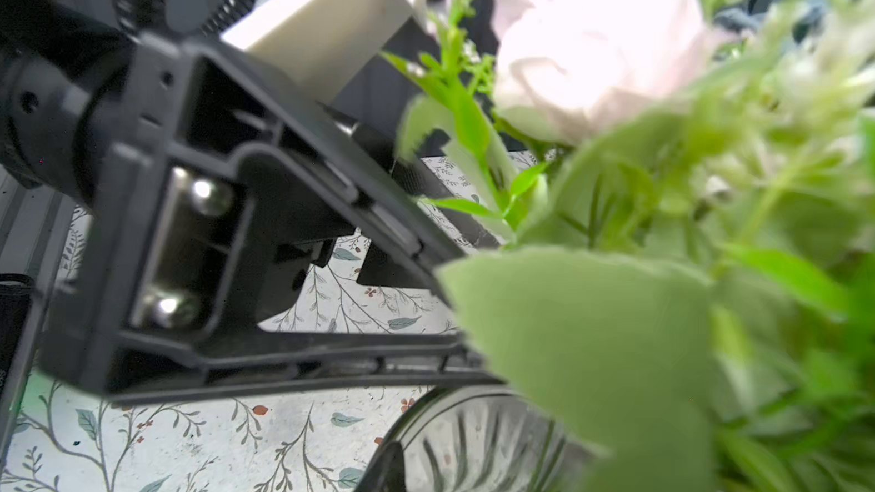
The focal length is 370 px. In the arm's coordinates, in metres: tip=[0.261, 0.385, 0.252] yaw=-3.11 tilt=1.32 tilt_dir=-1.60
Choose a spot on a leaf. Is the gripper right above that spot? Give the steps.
Leaf: pixel (153, 486)
Going straight down, the gripper lands: below the picture
Error right in the picture ~ -0.178 m
Error up in the picture ~ 0.058 m
Picture right, in the arm's axes = (cos(yaw), sin(yaw)) = (cos(-3.11), sin(-3.11)) = (-1.000, -0.032)
Picture up, in the arm's axes = (-sin(yaw), cos(yaw)) = (0.032, -1.000)
Move = error right * picture right + error up * picture up = -0.178 * (-1.000, -0.032) + 0.058 * (0.032, -1.000) = (0.180, -0.052) m
New position = tip + move = (0.261, 0.385) + (0.180, -0.052) = (0.441, 0.333) m
Distance to move = sqrt(0.180**2 + (-0.052)**2) = 0.187 m
Lined up (within 0.02 m)? 0.187 >= 0.02, so no
